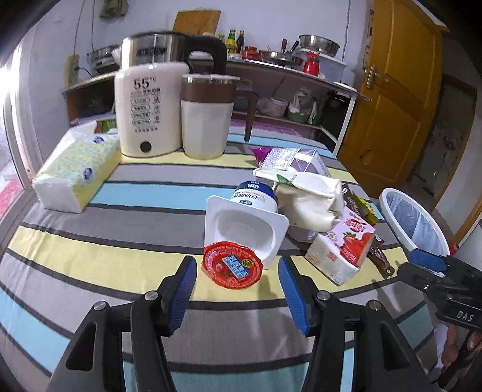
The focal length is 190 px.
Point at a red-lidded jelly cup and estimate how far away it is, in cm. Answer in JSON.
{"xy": [233, 266], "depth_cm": 12.9}
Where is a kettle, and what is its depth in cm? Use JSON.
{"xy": [148, 136], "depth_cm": 25.8}
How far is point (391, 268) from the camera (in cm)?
16.1
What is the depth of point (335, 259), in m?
0.14
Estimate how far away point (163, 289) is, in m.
0.08
